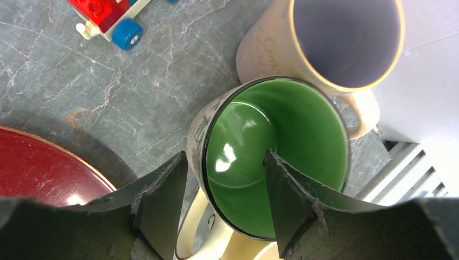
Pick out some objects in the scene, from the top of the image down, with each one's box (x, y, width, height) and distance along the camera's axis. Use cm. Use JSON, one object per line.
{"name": "beige mug", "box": [236, 0, 169, 139], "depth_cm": 19.6}
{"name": "toy car", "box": [68, 0, 84, 50], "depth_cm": 18.5}
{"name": "red bowl", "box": [0, 126, 116, 81], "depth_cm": 20.0}
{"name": "white slatted rack", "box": [356, 142, 92, 64], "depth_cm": 31.2}

